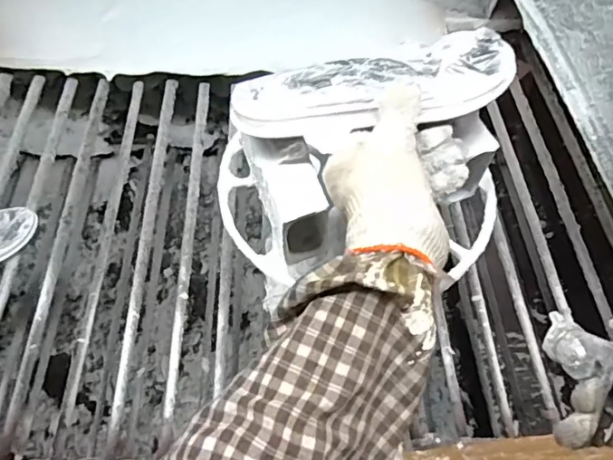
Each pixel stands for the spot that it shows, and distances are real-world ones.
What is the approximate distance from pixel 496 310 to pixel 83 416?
1.00 m

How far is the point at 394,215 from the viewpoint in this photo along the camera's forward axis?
1.068ft

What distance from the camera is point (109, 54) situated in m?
1.05

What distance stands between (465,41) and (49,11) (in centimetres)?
98.0

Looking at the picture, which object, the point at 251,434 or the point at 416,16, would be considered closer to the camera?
the point at 251,434

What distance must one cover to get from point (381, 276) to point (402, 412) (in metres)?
0.09

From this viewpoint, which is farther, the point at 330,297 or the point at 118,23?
the point at 118,23

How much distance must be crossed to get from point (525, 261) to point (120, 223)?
1.02m

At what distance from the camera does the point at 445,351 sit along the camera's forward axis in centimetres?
73.5

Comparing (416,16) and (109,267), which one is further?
(109,267)

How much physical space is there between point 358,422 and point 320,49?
2.956ft

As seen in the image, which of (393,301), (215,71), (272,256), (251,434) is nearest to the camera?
(251,434)

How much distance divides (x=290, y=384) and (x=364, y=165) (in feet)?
0.49

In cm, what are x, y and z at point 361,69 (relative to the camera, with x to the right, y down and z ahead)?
(4.6, -13.3, 42.4)

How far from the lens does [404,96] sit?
0.36 metres

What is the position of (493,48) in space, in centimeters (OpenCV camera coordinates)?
(15.5, -15.0, 41.7)

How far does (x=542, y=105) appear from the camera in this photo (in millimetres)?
998

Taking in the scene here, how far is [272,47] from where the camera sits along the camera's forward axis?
1.07m

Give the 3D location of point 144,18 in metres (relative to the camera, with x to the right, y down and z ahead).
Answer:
(-0.339, -0.444, 1.098)

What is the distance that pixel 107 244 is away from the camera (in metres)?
1.33

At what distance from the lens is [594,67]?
755mm

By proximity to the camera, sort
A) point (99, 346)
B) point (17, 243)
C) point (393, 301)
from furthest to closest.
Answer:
point (99, 346), point (17, 243), point (393, 301)

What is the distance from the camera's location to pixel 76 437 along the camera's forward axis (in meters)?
1.22
